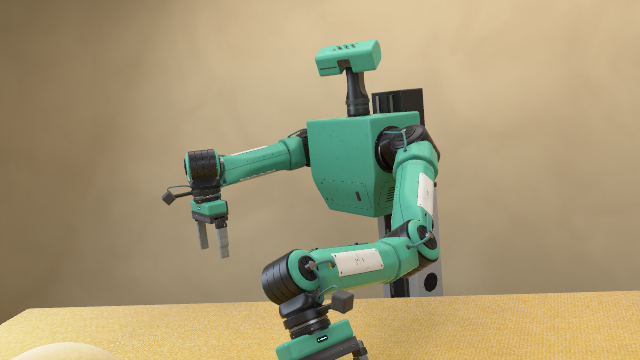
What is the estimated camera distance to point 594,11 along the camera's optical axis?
191.3 centimetres

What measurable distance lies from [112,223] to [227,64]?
3.045 ft

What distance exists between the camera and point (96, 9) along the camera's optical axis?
221.9cm

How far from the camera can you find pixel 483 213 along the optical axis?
2.104m

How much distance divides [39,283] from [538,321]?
2.336 meters

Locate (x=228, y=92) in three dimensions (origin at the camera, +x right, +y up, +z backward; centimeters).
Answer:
(-39.3, 37.6, -218.8)

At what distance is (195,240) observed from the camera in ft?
7.644

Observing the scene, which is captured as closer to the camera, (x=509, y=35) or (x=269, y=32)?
(x=509, y=35)

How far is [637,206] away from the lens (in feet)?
6.578

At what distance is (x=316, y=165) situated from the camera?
1.660 metres

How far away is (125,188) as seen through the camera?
7.682ft

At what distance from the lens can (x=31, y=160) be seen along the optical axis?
2.394 metres

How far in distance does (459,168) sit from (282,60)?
0.858m

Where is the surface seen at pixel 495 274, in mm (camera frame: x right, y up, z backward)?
(737, -397, -2139)

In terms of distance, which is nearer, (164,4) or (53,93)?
(164,4)

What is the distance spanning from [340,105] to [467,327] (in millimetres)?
1236

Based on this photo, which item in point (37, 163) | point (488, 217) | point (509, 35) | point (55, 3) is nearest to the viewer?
point (509, 35)

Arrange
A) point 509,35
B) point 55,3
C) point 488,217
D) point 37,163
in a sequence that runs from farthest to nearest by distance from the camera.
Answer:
point 37,163 > point 55,3 > point 488,217 > point 509,35

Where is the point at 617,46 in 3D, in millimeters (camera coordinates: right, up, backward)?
(1122, 503, -1921)

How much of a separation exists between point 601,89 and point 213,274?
1797 mm

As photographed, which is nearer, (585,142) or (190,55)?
(585,142)

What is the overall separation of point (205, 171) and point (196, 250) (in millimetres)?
1229

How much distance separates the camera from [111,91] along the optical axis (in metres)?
2.272
